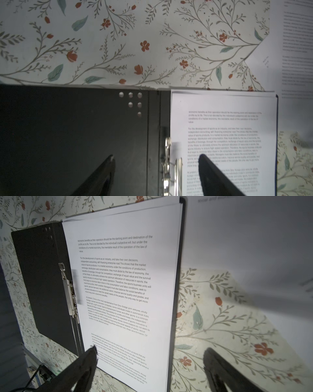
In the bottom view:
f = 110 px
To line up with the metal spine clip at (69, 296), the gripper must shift left.
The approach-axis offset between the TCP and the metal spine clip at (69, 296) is 14 centimetres.
